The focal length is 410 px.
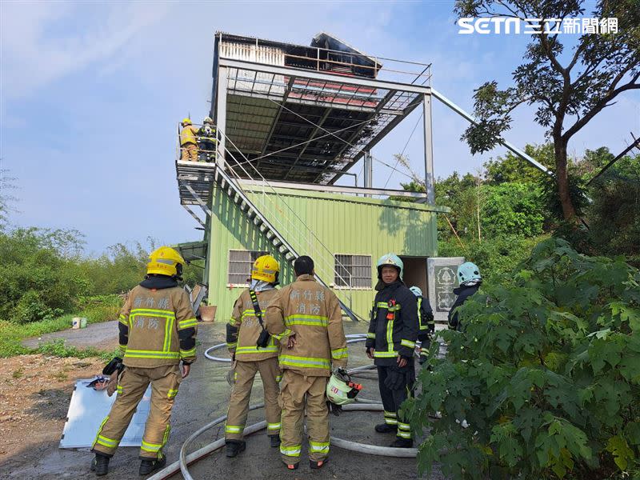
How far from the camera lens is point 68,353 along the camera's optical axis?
938cm

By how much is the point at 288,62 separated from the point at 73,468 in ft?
55.0

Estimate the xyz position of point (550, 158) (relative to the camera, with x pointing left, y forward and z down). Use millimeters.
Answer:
(-15261, 26875, -5441)

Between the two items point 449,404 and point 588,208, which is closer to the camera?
point 449,404

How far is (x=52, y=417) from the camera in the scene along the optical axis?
213 inches

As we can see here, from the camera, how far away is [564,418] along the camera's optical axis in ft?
7.50

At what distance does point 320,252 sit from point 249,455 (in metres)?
10.9

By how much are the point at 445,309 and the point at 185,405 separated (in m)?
9.37

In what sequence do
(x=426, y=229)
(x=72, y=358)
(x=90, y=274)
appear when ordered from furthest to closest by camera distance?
(x=90, y=274) > (x=426, y=229) > (x=72, y=358)

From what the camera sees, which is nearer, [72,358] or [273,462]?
[273,462]

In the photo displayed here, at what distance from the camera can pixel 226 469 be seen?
11.7 ft

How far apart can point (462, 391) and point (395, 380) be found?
1.43m

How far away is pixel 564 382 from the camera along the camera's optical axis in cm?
221

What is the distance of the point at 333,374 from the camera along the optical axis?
3785 mm

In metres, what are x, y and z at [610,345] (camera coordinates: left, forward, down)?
(-1.48, 2.06, 0.54)

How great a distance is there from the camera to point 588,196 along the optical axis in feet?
30.9

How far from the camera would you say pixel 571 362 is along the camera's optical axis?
7.43 ft

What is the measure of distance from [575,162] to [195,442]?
31.0m

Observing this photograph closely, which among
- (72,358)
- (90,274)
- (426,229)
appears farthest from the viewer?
(90,274)

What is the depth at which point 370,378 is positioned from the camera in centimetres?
671

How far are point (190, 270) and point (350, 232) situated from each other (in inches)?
615

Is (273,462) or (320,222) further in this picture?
(320,222)

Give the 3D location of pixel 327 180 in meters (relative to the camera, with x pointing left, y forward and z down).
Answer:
(-0.44, 23.22, -3.42)
